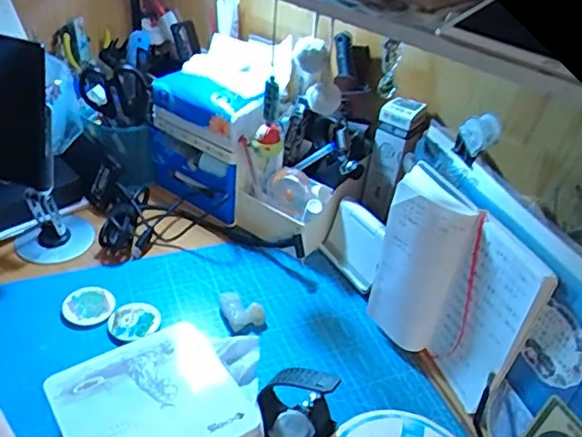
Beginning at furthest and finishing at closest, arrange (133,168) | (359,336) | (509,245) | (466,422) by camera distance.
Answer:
1. (133,168)
2. (359,336)
3. (466,422)
4. (509,245)

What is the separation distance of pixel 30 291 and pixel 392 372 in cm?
43.4

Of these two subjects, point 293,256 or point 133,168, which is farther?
point 133,168

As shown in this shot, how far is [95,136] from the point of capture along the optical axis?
2.791 feet

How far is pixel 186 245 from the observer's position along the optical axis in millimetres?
792

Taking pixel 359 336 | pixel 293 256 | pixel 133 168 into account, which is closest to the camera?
pixel 359 336

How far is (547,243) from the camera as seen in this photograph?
1.618 ft

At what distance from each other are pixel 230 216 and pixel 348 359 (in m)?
0.282

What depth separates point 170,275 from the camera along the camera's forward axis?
739 mm

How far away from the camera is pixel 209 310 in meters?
0.707

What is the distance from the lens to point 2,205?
77.7 cm

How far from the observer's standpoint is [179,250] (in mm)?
778

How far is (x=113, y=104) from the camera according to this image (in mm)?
812

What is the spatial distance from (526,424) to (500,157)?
35.3 cm

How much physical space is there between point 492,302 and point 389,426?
151 mm

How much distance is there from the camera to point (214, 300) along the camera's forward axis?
2.367ft

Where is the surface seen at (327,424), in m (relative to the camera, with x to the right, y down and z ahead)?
(0.032, 0.184, 0.519)

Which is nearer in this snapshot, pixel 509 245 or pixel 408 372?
pixel 509 245

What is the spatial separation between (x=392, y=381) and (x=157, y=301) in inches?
11.57

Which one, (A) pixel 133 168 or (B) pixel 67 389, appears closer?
(B) pixel 67 389

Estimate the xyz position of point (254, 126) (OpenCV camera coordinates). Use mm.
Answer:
(-48, -122, 779)

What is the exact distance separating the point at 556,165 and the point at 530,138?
0.151 feet

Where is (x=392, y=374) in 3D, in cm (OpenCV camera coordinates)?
(11.3, 17.4, 64.8)
